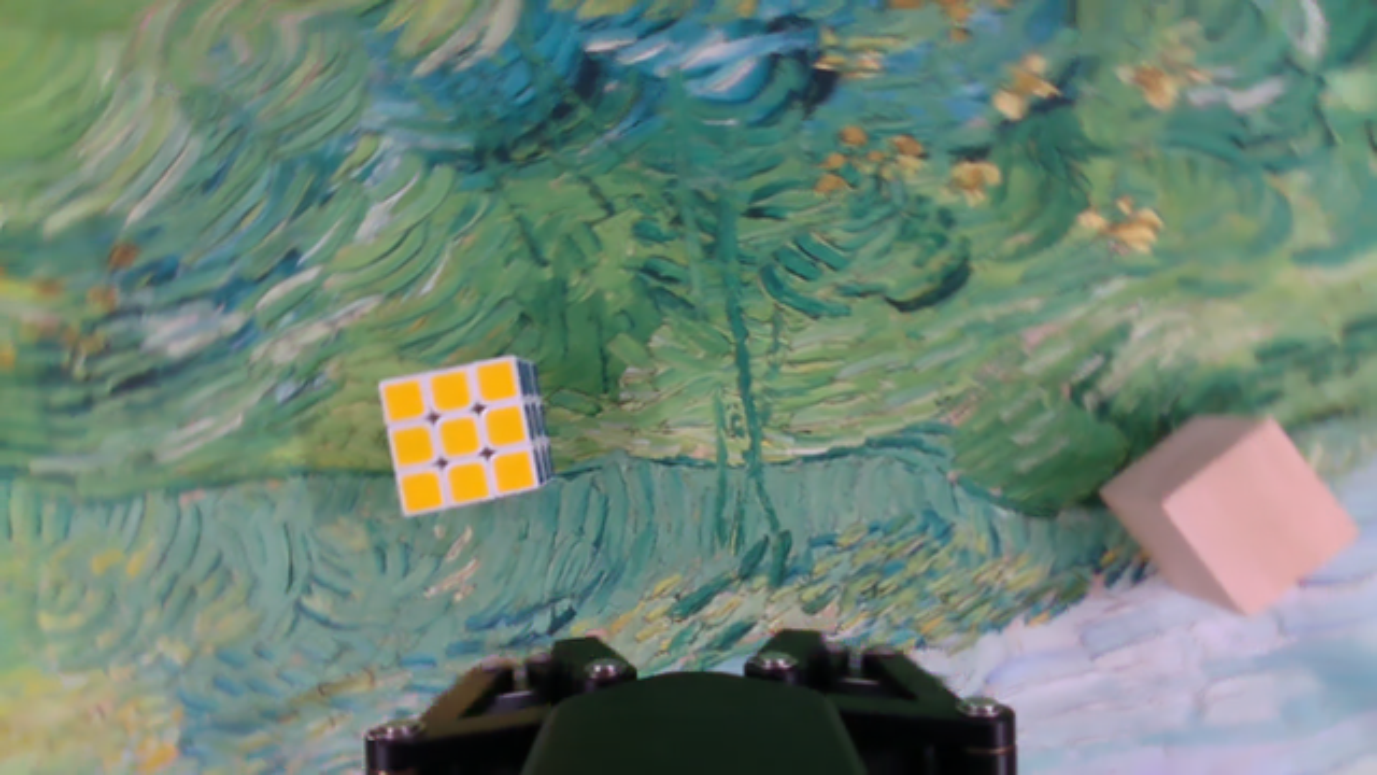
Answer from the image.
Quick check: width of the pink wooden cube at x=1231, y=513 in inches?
About 3.0 inches
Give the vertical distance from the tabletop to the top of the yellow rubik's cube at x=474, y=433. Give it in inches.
About 2.2 inches
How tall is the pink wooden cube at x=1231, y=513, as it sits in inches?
About 2.3 inches
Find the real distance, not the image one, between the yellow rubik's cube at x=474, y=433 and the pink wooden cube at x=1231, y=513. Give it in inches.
About 12.1 inches
